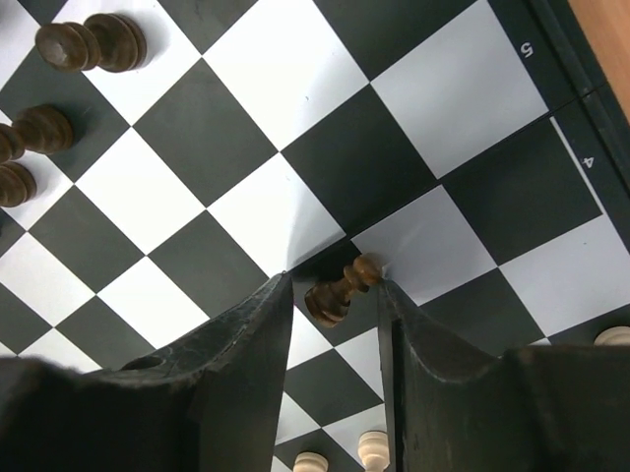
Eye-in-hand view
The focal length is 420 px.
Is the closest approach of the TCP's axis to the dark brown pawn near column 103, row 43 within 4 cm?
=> No
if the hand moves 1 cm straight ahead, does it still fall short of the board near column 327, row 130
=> Yes
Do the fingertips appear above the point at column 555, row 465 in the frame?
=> Yes.
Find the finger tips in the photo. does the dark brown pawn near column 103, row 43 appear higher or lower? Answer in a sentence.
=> In the photo, the dark brown pawn near column 103, row 43 appears higher than the finger tips.
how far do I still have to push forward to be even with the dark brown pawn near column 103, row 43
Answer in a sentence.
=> Depth-wise, along the approach, the dark brown pawn near column 103, row 43 lies in front of the fingers by 2.9 cm.
